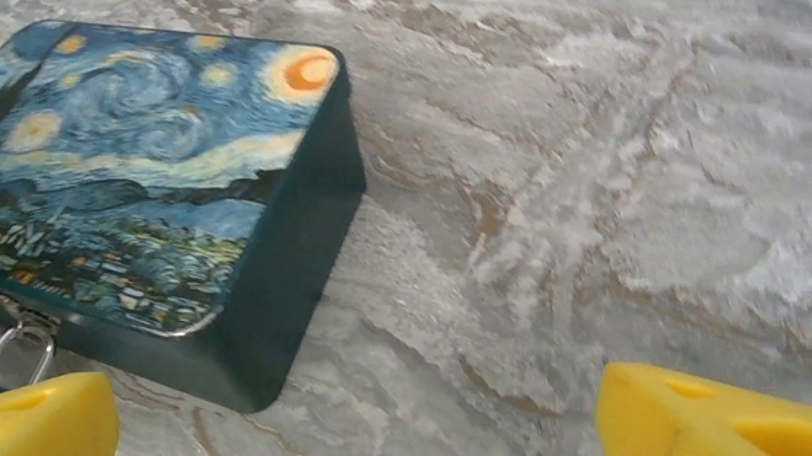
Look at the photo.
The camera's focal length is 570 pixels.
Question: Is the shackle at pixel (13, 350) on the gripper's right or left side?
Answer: Easy: left.

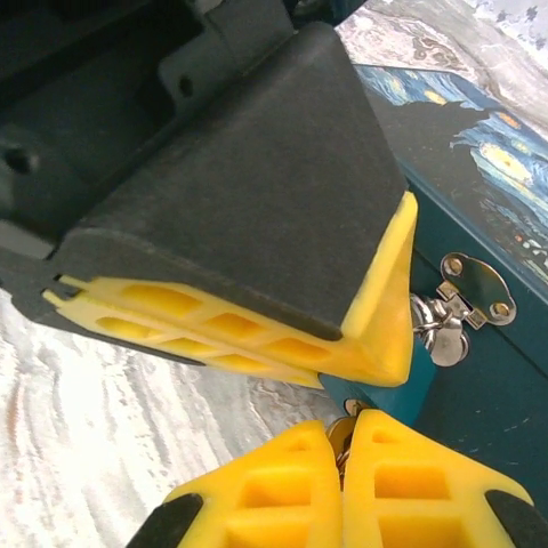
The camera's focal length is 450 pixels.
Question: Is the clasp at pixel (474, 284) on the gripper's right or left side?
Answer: Easy: right.

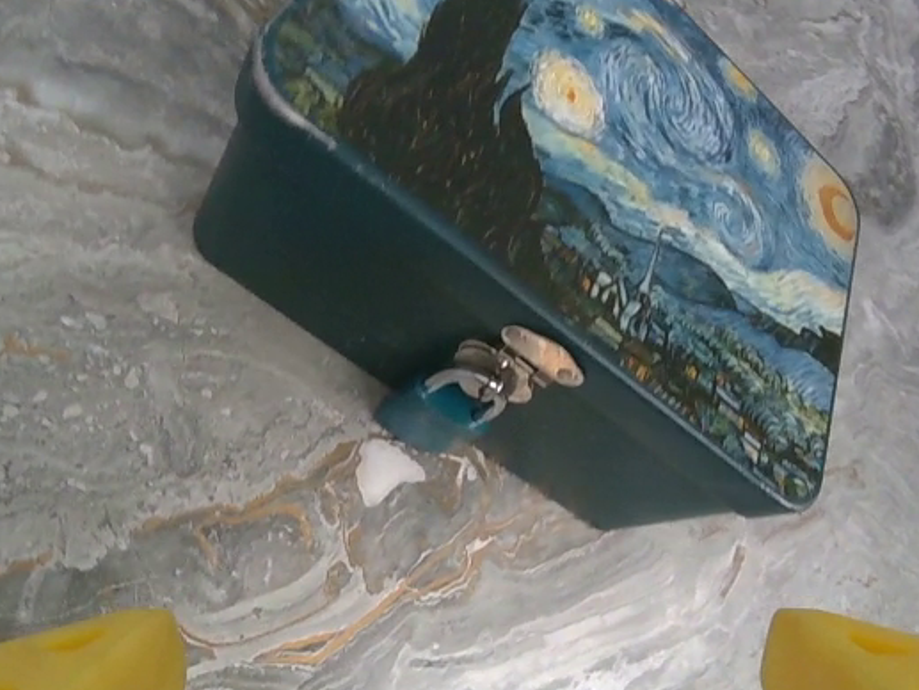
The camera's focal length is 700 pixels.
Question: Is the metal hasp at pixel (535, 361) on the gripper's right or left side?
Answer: Easy: right.

